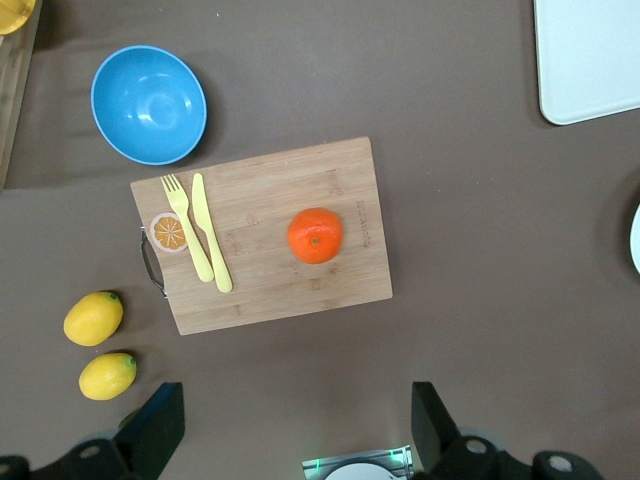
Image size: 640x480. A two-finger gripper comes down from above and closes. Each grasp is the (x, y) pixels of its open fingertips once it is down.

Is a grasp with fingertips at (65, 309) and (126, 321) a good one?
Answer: Yes

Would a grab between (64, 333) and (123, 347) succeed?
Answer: No

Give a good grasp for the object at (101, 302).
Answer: [[73, 296], [119, 337]]

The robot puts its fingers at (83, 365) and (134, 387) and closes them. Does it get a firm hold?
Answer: Yes

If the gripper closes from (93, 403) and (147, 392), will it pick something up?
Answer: No

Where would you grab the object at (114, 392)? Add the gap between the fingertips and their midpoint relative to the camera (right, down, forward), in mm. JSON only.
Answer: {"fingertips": [[82, 364], [138, 382]], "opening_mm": 87, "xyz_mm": [-324, 197, 586]}

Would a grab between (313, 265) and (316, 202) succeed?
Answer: Yes

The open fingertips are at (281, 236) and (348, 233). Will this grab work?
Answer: Yes

